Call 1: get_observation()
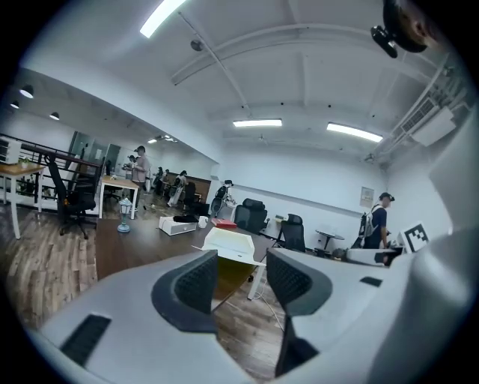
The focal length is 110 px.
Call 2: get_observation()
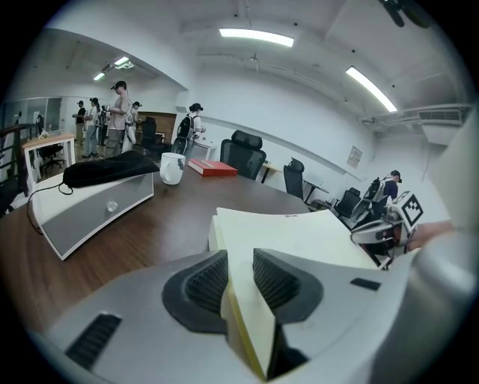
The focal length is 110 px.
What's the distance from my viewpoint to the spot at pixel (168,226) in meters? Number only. 0.20
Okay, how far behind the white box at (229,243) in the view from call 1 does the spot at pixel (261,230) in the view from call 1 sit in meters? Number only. 2.78
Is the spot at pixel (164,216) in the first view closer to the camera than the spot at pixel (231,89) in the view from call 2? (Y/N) N
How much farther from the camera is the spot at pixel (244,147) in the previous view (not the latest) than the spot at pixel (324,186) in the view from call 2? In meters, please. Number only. 1.34
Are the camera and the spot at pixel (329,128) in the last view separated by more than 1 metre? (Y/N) Y
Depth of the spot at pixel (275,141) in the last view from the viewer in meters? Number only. 2.75
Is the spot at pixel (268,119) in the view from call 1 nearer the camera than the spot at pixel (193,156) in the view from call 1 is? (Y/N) Y
